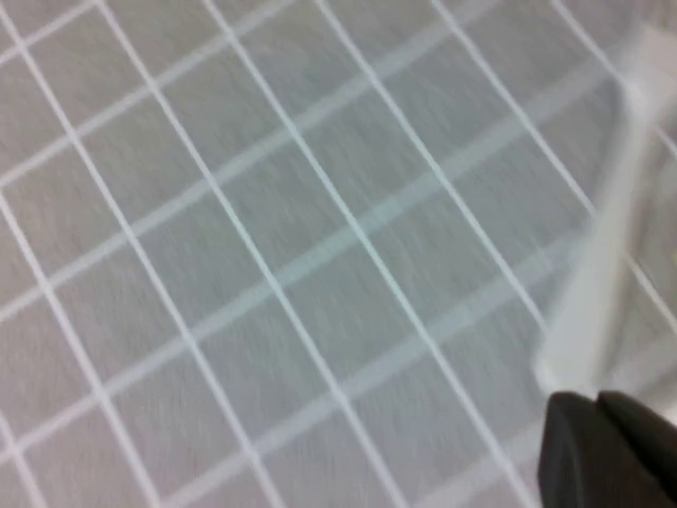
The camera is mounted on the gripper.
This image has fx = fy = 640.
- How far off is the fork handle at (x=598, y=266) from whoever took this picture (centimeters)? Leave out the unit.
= 23.2
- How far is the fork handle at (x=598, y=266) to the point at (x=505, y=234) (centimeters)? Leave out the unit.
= 3.5
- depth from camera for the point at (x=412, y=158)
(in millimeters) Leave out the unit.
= 254
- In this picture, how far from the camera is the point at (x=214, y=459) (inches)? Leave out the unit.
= 9.5
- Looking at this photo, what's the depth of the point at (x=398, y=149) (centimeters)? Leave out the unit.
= 25.5
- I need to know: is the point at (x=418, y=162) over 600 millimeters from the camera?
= nope
